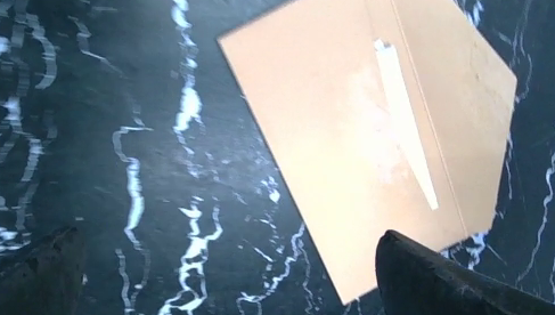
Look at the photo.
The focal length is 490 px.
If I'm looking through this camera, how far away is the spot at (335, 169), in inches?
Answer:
~13.4 inches.
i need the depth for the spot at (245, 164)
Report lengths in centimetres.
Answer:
~32.4 centimetres.
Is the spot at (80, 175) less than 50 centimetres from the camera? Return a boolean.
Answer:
True
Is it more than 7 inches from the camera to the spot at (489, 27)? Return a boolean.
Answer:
True
